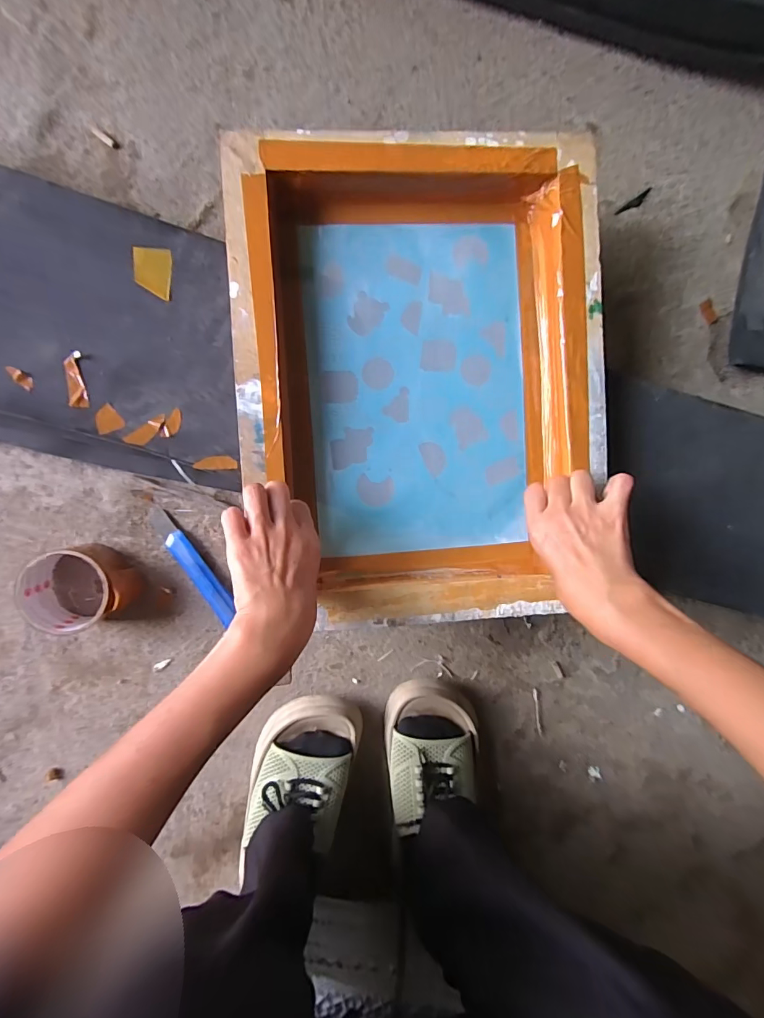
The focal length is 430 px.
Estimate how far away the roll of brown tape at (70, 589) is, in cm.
43.7
